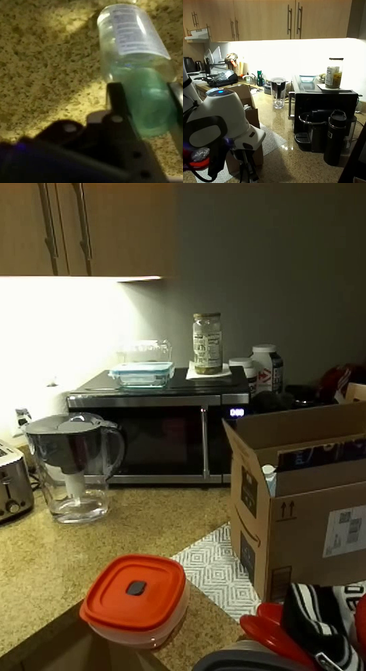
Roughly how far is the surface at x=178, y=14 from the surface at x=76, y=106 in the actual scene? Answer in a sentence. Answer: The segment joining the surface at x=178, y=14 and the surface at x=76, y=106 has a length of 11.6 cm.
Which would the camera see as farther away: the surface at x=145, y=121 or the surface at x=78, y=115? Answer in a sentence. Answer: As for the surface at x=145, y=121 and the surface at x=78, y=115, the farther away is the surface at x=78, y=115.
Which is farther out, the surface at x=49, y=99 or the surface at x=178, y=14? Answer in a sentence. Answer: Of the surface at x=49, y=99 and the surface at x=178, y=14, the more distant from the viewpoint is the surface at x=49, y=99.
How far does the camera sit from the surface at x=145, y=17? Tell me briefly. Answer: The depth of the surface at x=145, y=17 is 21.1 cm.
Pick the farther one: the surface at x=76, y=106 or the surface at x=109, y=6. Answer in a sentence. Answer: Measured from the camera, the farther of the surface at x=76, y=106 and the surface at x=109, y=6 is the surface at x=76, y=106.
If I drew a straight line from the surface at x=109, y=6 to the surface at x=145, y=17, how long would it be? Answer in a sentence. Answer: Between the surface at x=109, y=6 and the surface at x=145, y=17, the distance is 3.1 cm.
